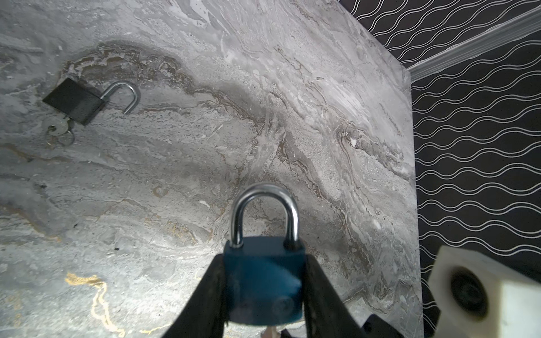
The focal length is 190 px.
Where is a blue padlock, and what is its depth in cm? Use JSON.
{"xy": [263, 262], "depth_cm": 8.0}
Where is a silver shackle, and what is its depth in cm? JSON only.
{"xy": [260, 189], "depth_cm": 8.2}
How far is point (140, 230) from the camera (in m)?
0.196
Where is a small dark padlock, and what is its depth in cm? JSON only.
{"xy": [70, 97], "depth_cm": 17.2}
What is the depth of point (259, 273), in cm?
7.9
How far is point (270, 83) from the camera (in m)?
0.311
